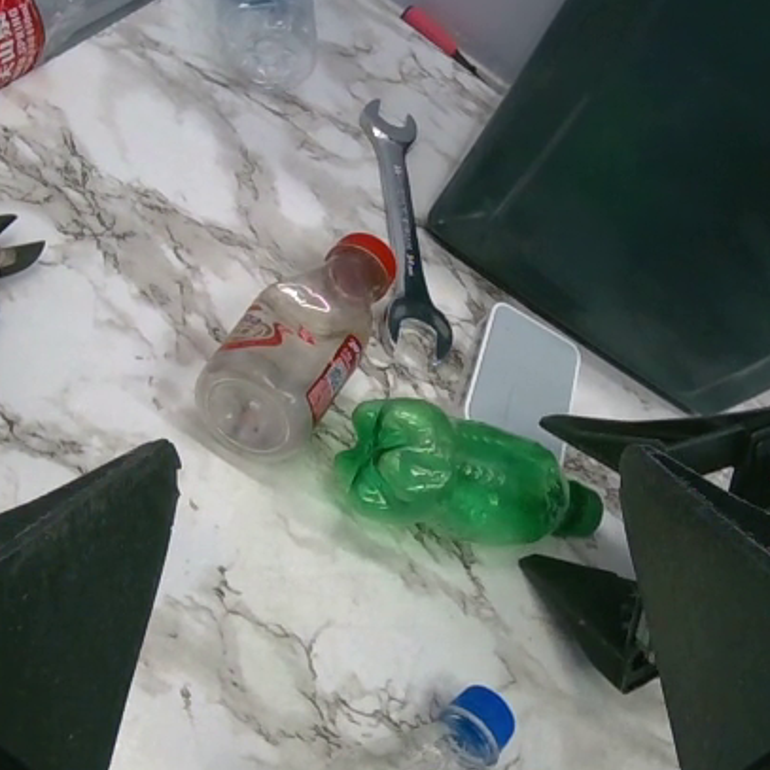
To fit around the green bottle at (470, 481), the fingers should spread 6.0 centimeters.
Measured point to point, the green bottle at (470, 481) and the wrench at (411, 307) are 13.7 centimeters apart.
